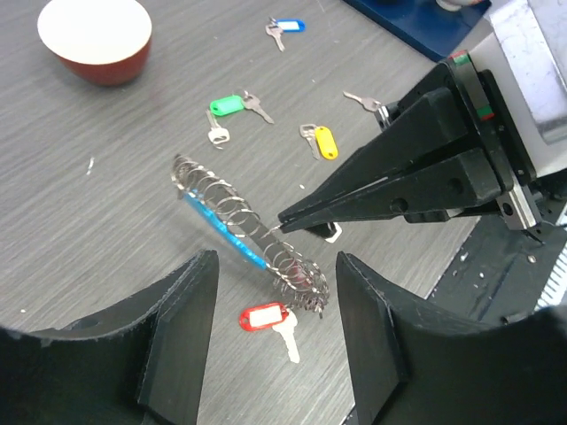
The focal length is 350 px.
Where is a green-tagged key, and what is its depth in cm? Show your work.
Location: (223, 106)
Endpoints: (211, 110), (242, 101)
Span in pixels = √((242 - 211)² + (110 - 101)²) = 32 px
True span ≈ 4.1 cm
Depth = focal length × true span / span in pixels = 350 × 4.1 / 32 = 44.8 cm
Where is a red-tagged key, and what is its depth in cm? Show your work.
Location: (259, 318)
Endpoints: (239, 322), (286, 310)
Span in pixels = √((286 - 239)² + (322 - 310)²) = 49 px
True span ≈ 4.9 cm
Depth = focal length × true span / span in pixels = 350 × 4.9 / 49 = 35.0 cm
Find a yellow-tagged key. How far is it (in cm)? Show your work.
Location: (323, 136)
Endpoints: (320, 126), (331, 159)
Span in pixels = √((331 - 320)² + (159 - 126)²) = 35 px
True span ≈ 4.6 cm
Depth = focal length × true span / span in pixels = 350 × 4.6 / 35 = 46.0 cm
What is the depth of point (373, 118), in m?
0.48
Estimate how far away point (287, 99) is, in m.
0.47
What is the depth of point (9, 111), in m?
0.39
